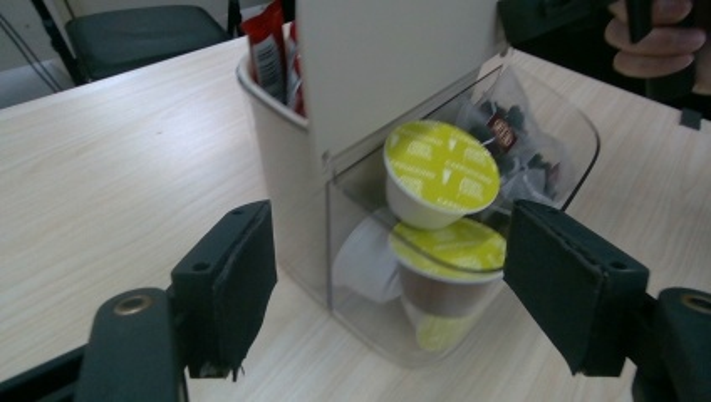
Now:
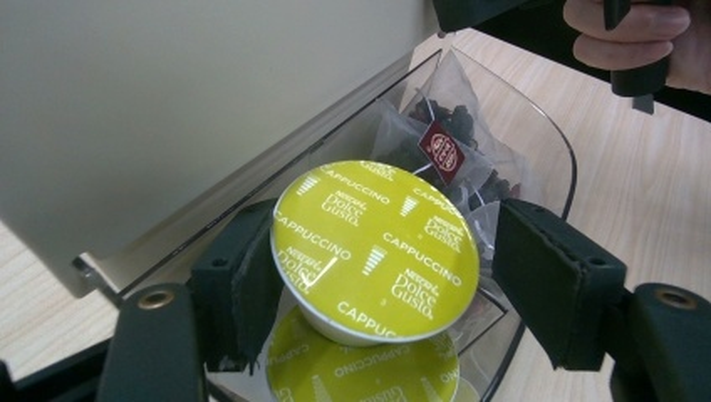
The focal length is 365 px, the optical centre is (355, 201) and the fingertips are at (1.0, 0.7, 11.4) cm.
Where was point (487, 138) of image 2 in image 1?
[534, 128]
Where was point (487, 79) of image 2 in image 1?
[543, 91]
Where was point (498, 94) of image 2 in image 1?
[553, 103]
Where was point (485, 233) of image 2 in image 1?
[531, 185]
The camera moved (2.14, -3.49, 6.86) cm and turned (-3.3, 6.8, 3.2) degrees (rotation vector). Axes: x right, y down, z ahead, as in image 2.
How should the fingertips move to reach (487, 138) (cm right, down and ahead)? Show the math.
Match in image 1: (534, 128)
Lens distortion: small
Without the rotation = (534, 128) rotated by (3.3, -6.8, -3.2) degrees = (480, 102)
Parallax in y = 102 - 138 = -36 px
Pixels from centre = 102 - 201 = -99 px
Depth = (focal length * move down - pixels from centre * move ahead) / parallax = (365 * (-3.49) - (-99) * 6.86) / (-36) = (-1273.85 - (-679.14)) / (-36) = -594.71 / (-36) = 16.5 cm
Right of the camera = (x - centre x) * depth / focal length = (487 - 355) * 16.5 / 365 = 6.0 cm
Down from the camera = (y - centre y) * depth / focal length = (138 - 201) * 16.5 / 365 = -2.8 cm
From the fingertips = (right, down, depth) - fingertips = (6.0, -2.8, 16.5) - (1.0, 0.7, 11.4) = (5.0, -3.5, 5.1) cm
Between the fingers? no
